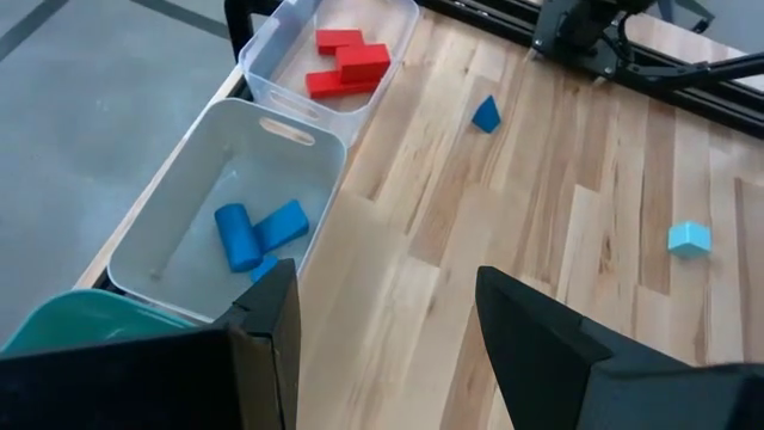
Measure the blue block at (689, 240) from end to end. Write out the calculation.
True size ≈ 4.4 cm
Edge pixels: (689, 221), (689, 257)
Size in the image = 257 - 221 = 36 px
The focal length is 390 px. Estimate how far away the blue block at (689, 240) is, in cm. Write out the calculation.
Distance = focal length * true size / size in the image = 390 * 4.4 / 36 = 47.7 cm
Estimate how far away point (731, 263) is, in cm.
47.9
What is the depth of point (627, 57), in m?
0.554
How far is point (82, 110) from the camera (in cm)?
137.1
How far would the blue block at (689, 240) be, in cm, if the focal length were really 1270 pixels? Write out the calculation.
Distance = focal length * true size / size in the image = 1270 * 4.4 / 36 = 155.2 cm
